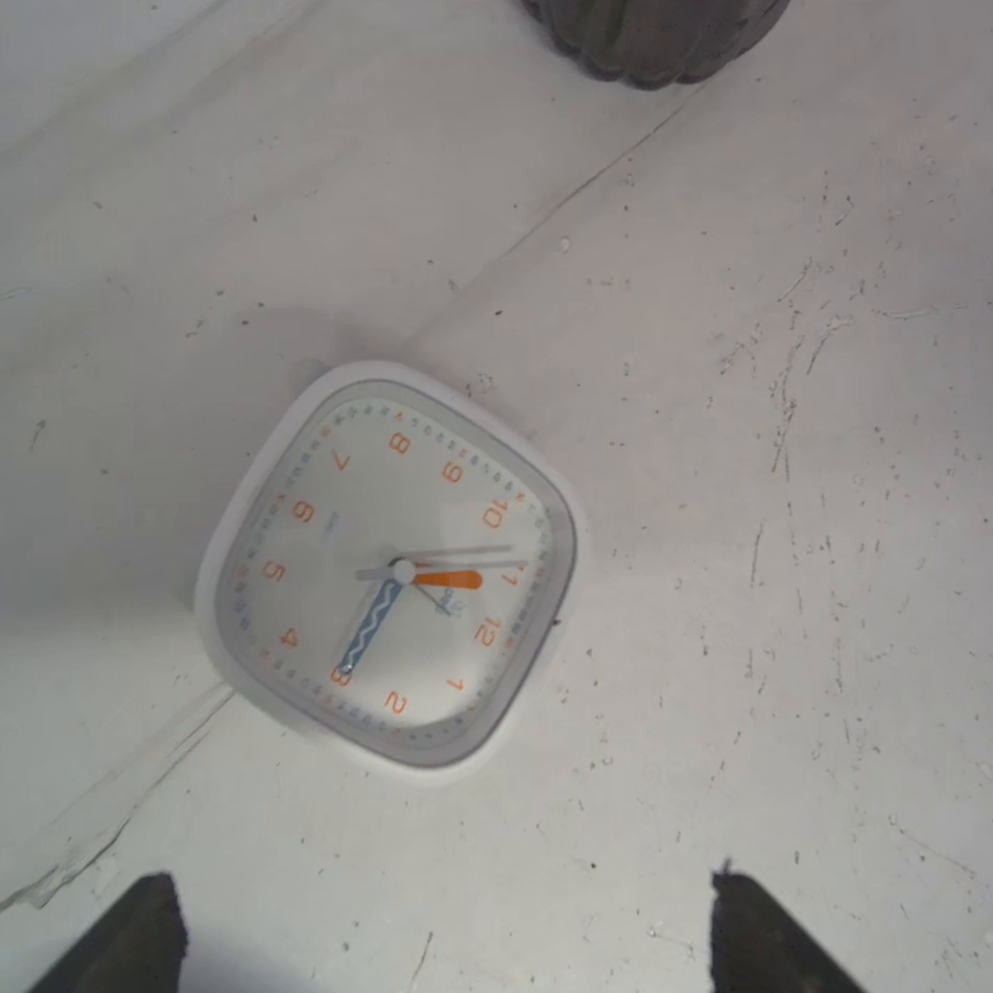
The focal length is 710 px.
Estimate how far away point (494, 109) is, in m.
0.245
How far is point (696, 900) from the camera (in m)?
0.216
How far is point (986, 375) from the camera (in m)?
0.250
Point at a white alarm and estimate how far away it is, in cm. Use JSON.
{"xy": [387, 572], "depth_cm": 18.3}
